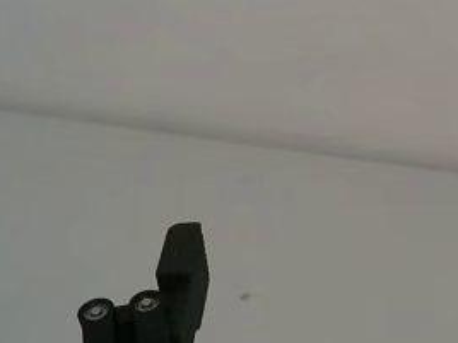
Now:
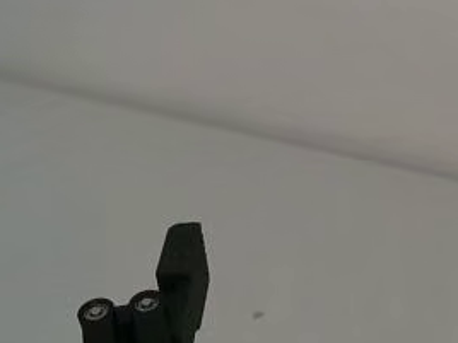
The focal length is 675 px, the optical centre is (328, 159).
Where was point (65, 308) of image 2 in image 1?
[62, 304]
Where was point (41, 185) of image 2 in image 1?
[25, 196]
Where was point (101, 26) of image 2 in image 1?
[70, 44]
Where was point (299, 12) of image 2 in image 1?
[260, 18]
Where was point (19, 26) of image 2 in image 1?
out of view
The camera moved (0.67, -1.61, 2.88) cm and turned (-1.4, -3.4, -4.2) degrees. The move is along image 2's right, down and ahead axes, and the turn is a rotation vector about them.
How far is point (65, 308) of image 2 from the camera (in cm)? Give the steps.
Match in image 1: (62, 304)
Lens distortion: small
Corrected for the turn = (62, 304) rotated by (1.4, 3.4, 4.2) degrees = (99, 266)
Disparity in y = 266 - 308 = -42 px
Pixels from centre = 266 - 159 = 107 px
Depth = (focal length * move down - pixels from centre * move ahead) / disparity = (675 * (-1.61) - 107 * 2.88) / (-42) = (-1086.75 - 308.16) / (-42) = -1394.91 / (-42) = 33.2 cm
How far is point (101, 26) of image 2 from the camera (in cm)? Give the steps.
Match in image 1: (70, 44)
Lens distortion: small
Corrected for the turn = (70, 44) rotated by (1.4, 3.4, 4.2) degrees = (123, 13)
Disparity in x = 123 - 101 = 22 px
Pixels from centre = 123 - 328 = -205 px
Depth = (focal length * move right - pixels from centre * move ahead) / disparity = (675 * 0.67 - (-205) * 2.88) / 22 = (452.25 - (-590.4)) / 22 = 1042.65 / 22 = 47.4 cm
